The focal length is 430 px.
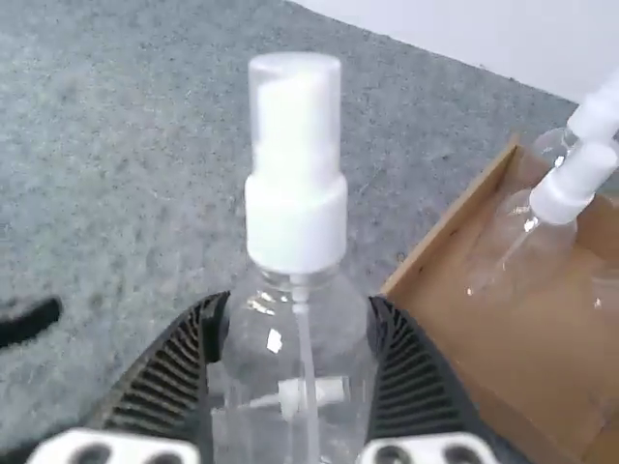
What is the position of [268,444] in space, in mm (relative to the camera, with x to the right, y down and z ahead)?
(-14, 60, 124)

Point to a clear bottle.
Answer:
[296,352]

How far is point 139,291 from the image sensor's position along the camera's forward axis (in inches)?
11.97

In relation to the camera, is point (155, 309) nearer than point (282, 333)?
No

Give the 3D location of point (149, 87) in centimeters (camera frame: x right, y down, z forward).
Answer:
(-15.4, -13.3, 40.0)

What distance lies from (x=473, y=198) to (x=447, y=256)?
47 millimetres

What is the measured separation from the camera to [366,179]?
345mm

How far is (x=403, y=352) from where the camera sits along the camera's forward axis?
105 millimetres

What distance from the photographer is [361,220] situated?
32.8 cm

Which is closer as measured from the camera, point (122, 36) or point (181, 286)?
point (181, 286)

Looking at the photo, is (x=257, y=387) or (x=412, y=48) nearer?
(x=257, y=387)

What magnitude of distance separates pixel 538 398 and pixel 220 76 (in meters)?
0.360

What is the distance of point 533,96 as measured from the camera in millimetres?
382

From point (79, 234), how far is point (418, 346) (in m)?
0.302

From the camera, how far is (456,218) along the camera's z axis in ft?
0.969

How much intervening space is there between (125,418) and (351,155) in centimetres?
29.9

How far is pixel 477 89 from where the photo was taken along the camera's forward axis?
39.1 cm

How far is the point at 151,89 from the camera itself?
399 mm
